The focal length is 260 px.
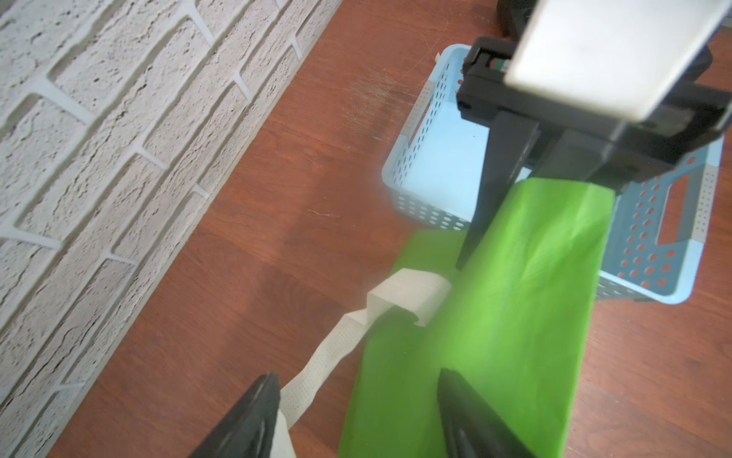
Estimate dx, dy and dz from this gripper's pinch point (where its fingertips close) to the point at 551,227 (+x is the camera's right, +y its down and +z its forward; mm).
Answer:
(73, -54, 2)

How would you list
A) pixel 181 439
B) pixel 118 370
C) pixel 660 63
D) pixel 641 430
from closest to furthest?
pixel 660 63
pixel 641 430
pixel 181 439
pixel 118 370

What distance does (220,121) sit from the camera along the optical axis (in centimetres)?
41.7

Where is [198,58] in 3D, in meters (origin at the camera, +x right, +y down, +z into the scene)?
(-0.222, -0.229, 0.352)

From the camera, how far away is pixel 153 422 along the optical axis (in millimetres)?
346

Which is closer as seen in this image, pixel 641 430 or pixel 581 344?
pixel 581 344

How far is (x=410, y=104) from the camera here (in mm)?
429

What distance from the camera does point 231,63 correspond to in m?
0.394

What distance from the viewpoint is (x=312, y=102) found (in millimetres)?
465

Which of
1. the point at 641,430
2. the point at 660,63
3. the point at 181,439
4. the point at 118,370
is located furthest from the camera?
the point at 118,370

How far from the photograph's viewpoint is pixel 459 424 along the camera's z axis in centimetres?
7.6

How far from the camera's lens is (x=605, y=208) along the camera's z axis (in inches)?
3.62

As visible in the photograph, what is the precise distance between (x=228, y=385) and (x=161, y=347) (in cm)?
12.4

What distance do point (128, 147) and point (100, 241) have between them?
0.123 metres

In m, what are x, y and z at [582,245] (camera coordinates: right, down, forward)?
(0.081, 0.003, 0.093)

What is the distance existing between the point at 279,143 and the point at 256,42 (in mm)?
150

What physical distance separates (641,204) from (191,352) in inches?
23.57

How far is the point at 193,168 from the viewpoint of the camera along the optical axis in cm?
41.0

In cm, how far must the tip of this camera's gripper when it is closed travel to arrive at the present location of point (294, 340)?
27.7

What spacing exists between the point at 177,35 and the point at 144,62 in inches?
2.13

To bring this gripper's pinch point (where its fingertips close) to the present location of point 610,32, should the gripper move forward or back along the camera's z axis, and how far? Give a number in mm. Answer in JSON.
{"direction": "back", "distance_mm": 21}

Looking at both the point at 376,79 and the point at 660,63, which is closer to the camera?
the point at 660,63

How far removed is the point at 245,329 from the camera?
0.360m

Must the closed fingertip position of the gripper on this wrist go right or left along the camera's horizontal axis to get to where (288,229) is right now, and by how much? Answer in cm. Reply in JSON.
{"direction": "left", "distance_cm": 11.0}

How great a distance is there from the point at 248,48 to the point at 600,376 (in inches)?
24.79

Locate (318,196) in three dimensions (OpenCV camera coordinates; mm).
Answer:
(-65, -58, 404)

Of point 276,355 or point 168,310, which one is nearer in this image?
point 276,355
